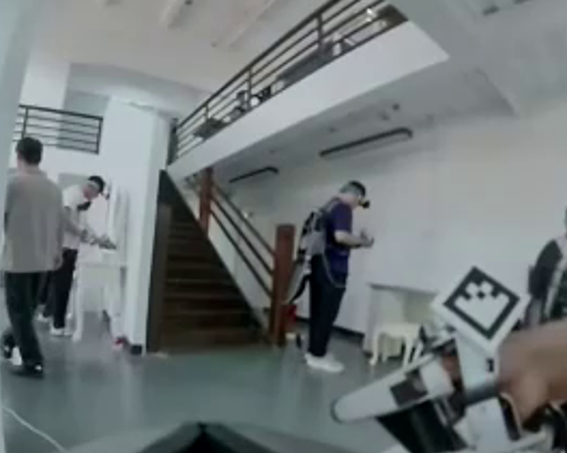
**The surface at 142,174 is less than 4 m from camera, true?**
yes

**How far is the surface at 142,174 away from the surface at 411,286 in m?**
Around 2.85 m, point to point.

**camera to the surface at 411,286 distance pls
[m]**
Maybe 3.41 m.

**is the surface at 127,67 nearer to camera compared to the surface at 419,282**
no

**For this image, determine the depth of the surface at 185,63. [m]**
Its depth is about 5.58 m.

**Distance of the surface at 398,344 from the lens in m?**
The surface at 398,344 sits about 3.32 m away.

**Can you estimate how far the surface at 127,67 is from the surface at 419,282 in m?**
Around 5.45 m.

